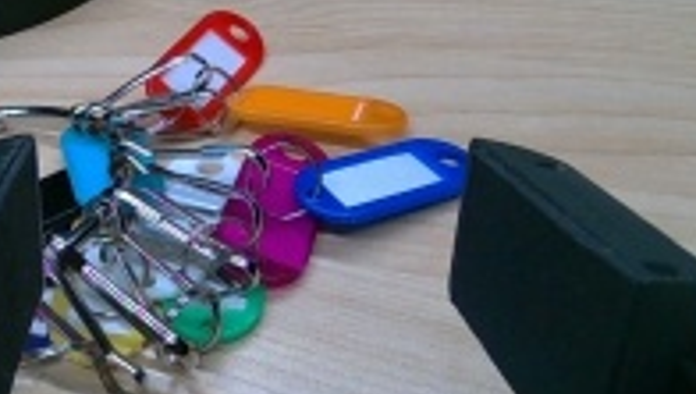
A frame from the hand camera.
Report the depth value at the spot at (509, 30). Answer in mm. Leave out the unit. 244
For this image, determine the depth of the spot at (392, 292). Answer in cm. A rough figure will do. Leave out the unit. 17
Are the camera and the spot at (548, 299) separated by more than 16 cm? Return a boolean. false
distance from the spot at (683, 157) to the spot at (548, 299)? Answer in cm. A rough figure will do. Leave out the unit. 13
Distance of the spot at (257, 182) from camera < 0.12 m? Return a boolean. false
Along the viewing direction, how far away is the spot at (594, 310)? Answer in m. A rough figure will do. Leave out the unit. 0.08
